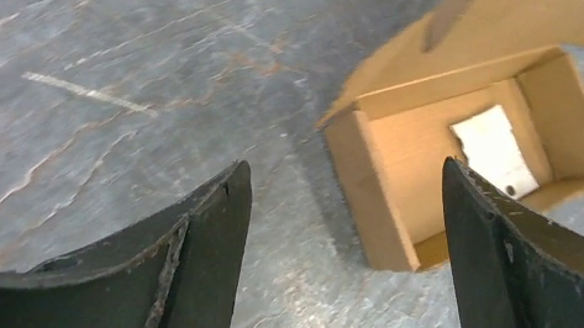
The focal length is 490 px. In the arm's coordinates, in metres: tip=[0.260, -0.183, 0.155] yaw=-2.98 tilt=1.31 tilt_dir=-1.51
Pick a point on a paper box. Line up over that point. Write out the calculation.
Paper box: at (483, 51)
Going straight down, the gripper lands at: (253, 243)
Offset right in the picture ~ 0.097 m
Offset up in the picture ~ 0.093 m
Picture right, in the arm's axes = (cos(yaw), sin(yaw)) = (cos(-2.98), sin(-2.98)) = (-0.987, -0.161)
Picture up, in the arm's axes = (-sin(yaw), cos(yaw)) = (0.161, -0.987)
Move = offset right * picture right + offset up * picture up = 0.097 * (-0.987, -0.161) + 0.093 * (0.161, -0.987) = (-0.081, -0.107) m
Target = tip + move = (0.260, -0.183) + (-0.081, -0.107) = (0.179, -0.290) m
Distance to move = sqrt((-0.081)**2 + (-0.107)**2) = 0.134 m
Lined up to begin with (within 0.02 m)? 0.134 >= 0.02, so no
